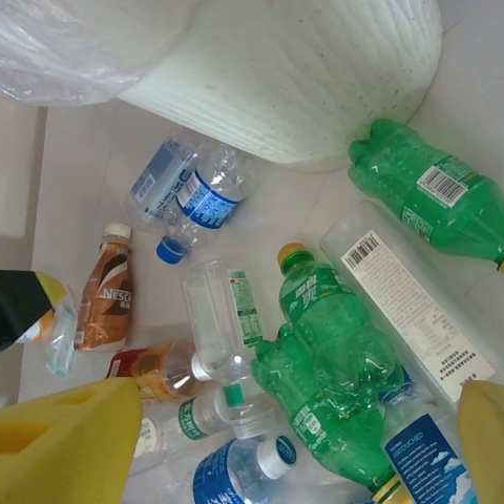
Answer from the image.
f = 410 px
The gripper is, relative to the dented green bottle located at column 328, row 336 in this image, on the left.
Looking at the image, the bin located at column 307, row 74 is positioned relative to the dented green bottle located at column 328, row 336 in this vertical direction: up.
